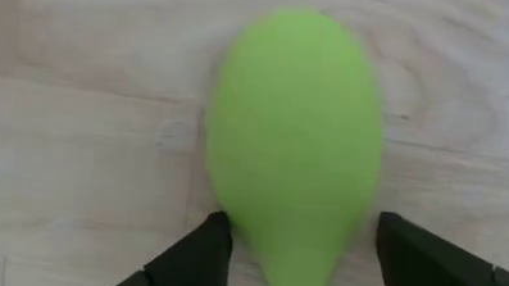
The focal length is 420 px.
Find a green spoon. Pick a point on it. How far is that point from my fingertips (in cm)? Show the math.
Where the fingertips would meet: at (299, 230), depth ≈ 11.0 cm
Green spoon: at (294, 167), depth ≈ 8.7 cm
Forward = object depth - fingertip depth = 8.7 - 11.0 = -2.3 cm
Right of the fingertips ≈ -0.3 cm
Down from the fingertips ≈ -1.7 cm
Straight-line distance = sqrt(forward^2 + right^2 + down^2) = sqrt((-2.3)^2 + (-0.3)^2 + (-1.7)^2) = 2.9 cm
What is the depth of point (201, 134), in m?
0.09
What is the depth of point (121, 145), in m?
0.09
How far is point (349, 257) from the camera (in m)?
0.09
